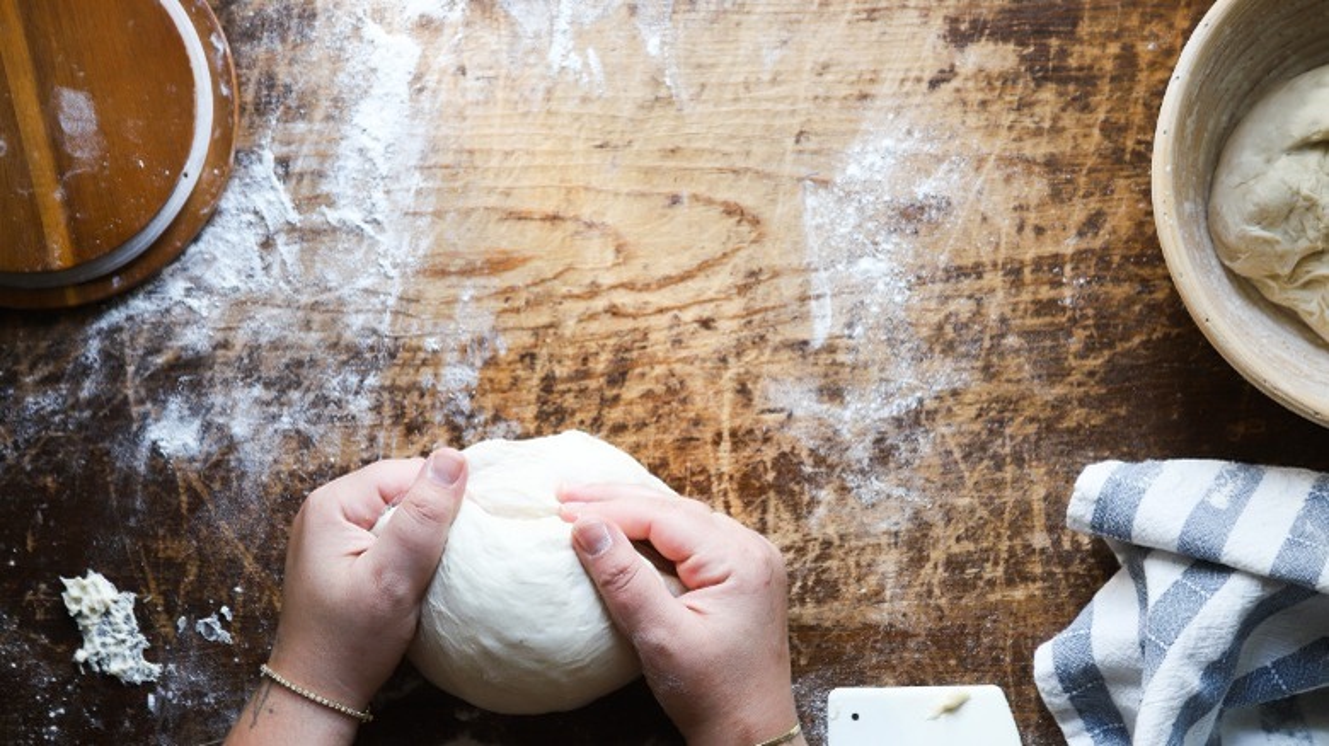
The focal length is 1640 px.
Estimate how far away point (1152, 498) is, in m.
0.808
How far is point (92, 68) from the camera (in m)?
0.819
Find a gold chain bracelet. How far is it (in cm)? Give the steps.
Location: (316, 699)
Edges: (259, 668), (372, 719)
Apparent size = sqrt((372 - 259)^2 + (719 - 668)^2) = 124 px
Real size ≈ 6.0 cm
Depth = focal length * real size / apparent size = 1640 * 6.0 / 124 = 79.4 cm
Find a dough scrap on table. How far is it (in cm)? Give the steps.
Location: (108, 629)
Edges: (77, 578), (138, 683)
Apparent size = sqrt((138 - 77)^2 + (683 - 578)^2) = 121 px
Real size ≈ 6.2 cm
Depth = focal length * real size / apparent size = 1640 * 6.2 / 121 = 84.0 cm
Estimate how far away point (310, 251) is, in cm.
84.8
